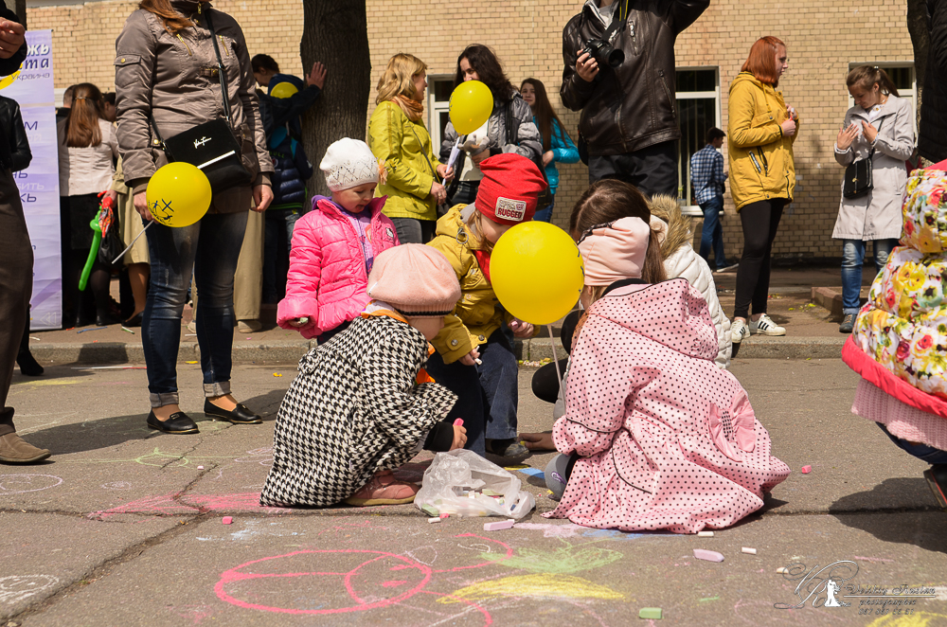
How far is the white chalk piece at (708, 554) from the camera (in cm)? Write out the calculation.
Opposite edges: (693, 552), (723, 558)
Physical span: about 8.7 cm
Span in pixels = sqrt((723 - 693)^2 + (558 - 552)^2) = 31 px
Focal length: about 900 px
Depth = focal length * physical span / span in pixels = 900 * 8.7 / 31 = 252.6 cm
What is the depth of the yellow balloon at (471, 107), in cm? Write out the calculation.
Opposite edges: (471, 80), (471, 132)
Physical span: about 31.1 cm
Span in pixels = 132 - 80 = 52 px
Depth = focal length * physical span / span in pixels = 900 * 31.1 / 52 = 538.3 cm
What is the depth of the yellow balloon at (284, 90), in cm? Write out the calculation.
Opposite edges: (269, 94), (298, 89)
Physical span: about 24.7 cm
Span in pixels = sqrt((298 - 269)^2 + (94 - 89)^2) = 29 px
Depth = focal length * physical span / span in pixels = 900 * 24.7 / 29 = 766.6 cm
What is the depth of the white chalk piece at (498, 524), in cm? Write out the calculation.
Opposite edges: (483, 527), (514, 523)
Physical span: about 10.3 cm
Span in pixels = sqrt((514 - 483)^2 + (527 - 523)^2) = 31 px
Depth = focal length * physical span / span in pixels = 900 * 10.3 / 31 = 299.0 cm
